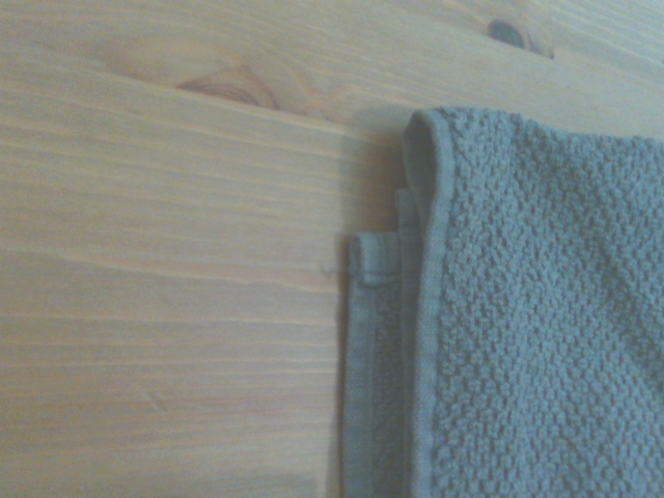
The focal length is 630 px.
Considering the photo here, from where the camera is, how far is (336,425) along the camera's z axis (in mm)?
187

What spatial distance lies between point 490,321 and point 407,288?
28 mm

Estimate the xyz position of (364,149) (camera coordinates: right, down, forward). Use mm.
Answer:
(11, -33, 208)

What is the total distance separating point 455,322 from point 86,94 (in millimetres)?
122

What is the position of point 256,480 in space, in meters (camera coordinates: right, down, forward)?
(-0.020, 0.063, 0.171)

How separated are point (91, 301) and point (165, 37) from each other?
7.6 centimetres

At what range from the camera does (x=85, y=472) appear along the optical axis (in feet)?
0.491

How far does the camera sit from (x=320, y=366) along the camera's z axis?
187mm

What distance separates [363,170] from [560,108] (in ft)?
0.350

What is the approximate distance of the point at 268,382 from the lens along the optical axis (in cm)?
17.7

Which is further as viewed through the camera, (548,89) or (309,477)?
(548,89)

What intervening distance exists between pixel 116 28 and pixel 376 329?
11.3 centimetres

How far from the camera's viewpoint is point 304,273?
189 mm

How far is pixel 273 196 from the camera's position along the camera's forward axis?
18.7 centimetres

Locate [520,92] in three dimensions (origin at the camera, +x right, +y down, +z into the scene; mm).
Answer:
(75, -62, 251)

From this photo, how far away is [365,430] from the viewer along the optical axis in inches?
7.39

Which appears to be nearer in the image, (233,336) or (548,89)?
(233,336)

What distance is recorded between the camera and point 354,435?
0.187m

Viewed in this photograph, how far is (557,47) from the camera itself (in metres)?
0.264

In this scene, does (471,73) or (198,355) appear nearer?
(198,355)

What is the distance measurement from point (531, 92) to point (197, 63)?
0.140m
